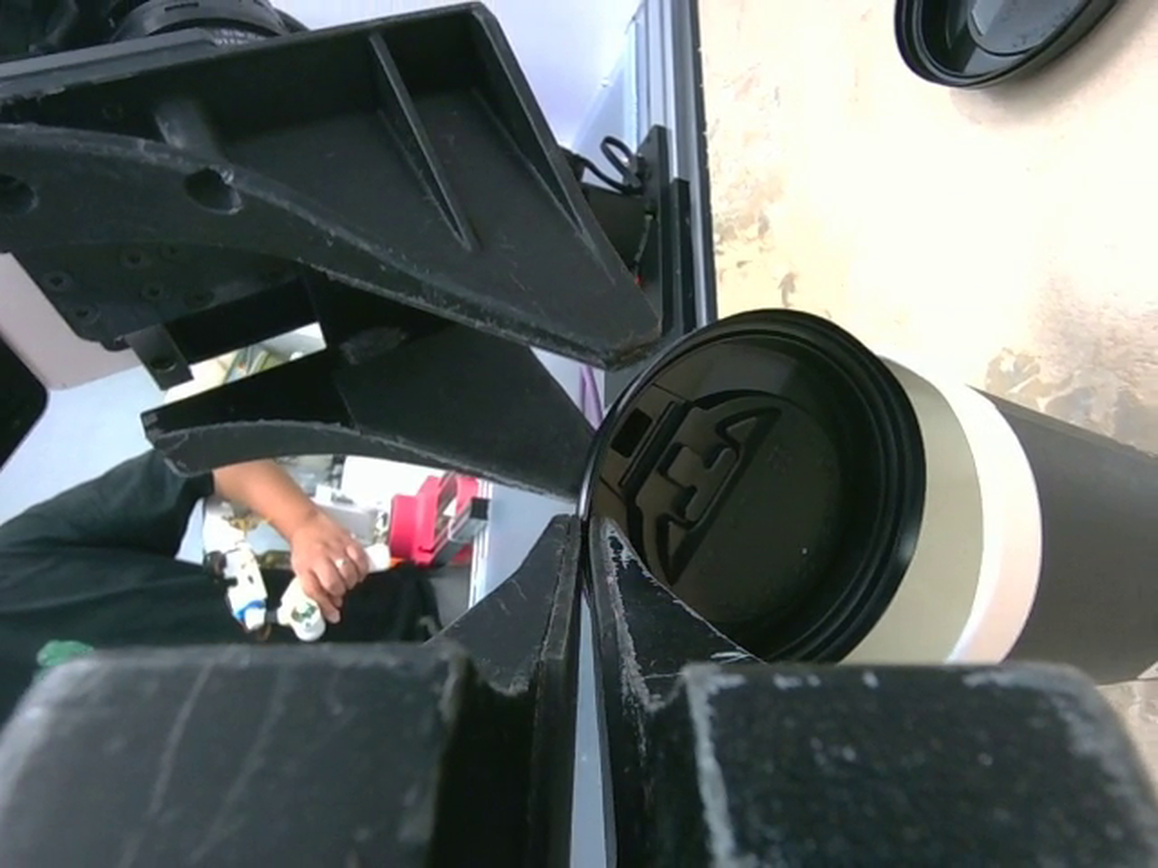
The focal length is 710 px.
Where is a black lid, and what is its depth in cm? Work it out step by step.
Location: (757, 469)
Endpoints: (648, 371), (900, 577)
Size in the image = sqrt((900 - 648)^2 + (577 - 371)^2) = 325 px
Actual size: about 8.1 cm
Depth = focal length * actual size / size in the image = 710 * 8.1 / 325 = 17.7 cm
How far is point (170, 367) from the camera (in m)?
0.184
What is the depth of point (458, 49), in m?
0.146
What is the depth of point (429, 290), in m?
0.128
